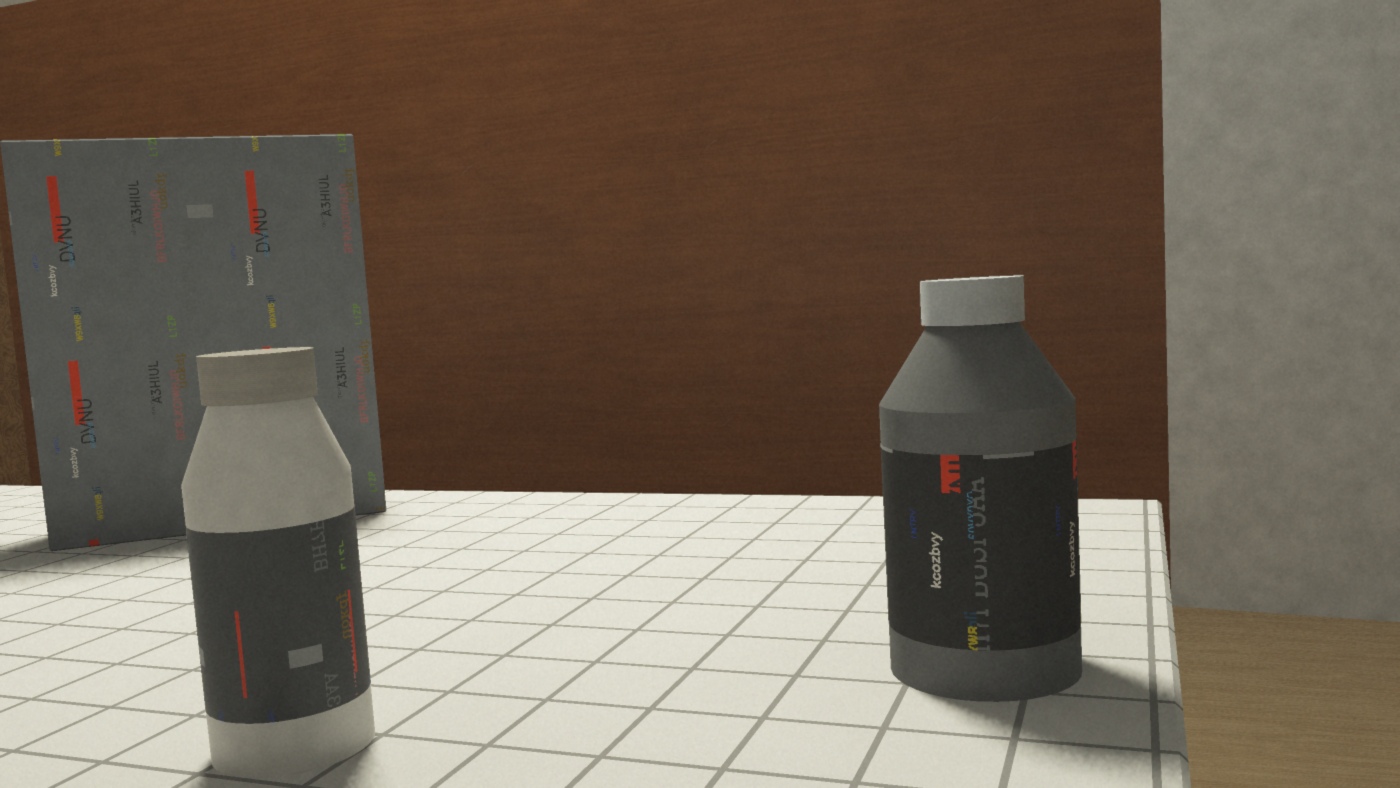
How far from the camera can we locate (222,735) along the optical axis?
1.010 ft

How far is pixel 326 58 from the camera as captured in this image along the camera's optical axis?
103.3 cm

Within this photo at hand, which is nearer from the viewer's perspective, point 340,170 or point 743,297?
point 340,170

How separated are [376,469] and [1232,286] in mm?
2761

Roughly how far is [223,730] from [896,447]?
200mm

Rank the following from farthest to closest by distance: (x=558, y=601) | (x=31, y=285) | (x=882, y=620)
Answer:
(x=31, y=285), (x=558, y=601), (x=882, y=620)

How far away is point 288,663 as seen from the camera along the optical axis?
30.4 cm

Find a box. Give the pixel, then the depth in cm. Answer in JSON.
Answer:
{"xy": [172, 292], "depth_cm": 61.8}

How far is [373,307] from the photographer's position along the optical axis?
1.047 m

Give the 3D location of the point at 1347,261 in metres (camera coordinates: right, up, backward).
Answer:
(1.574, 0.322, -2.815)

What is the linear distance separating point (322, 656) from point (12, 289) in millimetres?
1095

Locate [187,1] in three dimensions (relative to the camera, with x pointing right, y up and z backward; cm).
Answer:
(-47.7, 36.6, -107.8)

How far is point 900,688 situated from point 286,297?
434 mm

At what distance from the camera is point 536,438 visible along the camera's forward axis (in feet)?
3.294

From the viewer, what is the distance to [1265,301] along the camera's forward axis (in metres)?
2.904

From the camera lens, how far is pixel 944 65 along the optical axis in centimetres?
84.8

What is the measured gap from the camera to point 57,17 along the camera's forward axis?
1.135 m

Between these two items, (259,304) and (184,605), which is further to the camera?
(259,304)
